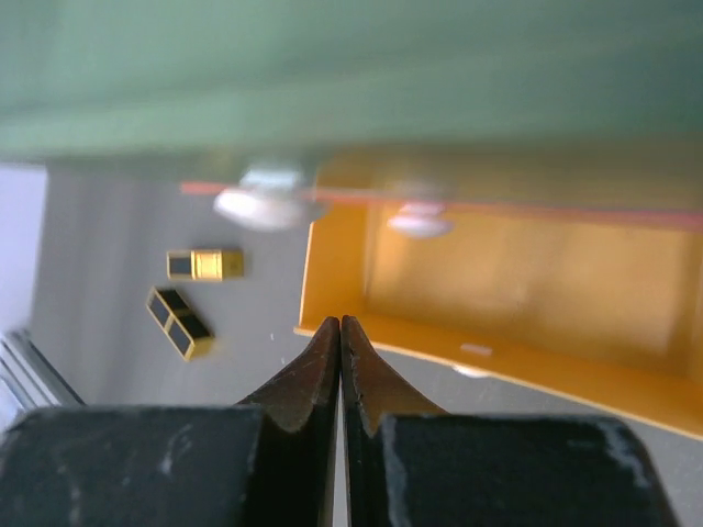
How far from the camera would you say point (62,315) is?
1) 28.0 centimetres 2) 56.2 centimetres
2) 56.2 centimetres
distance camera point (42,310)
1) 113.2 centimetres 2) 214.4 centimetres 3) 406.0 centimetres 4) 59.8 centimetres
4) 59.8 centimetres
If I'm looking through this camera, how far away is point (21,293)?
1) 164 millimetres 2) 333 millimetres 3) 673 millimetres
3) 673 millimetres
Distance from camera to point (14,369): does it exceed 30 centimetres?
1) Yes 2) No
1) Yes
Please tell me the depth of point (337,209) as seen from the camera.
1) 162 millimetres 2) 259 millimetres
2) 259 millimetres
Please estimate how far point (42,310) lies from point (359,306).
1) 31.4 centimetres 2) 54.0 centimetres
2) 54.0 centimetres
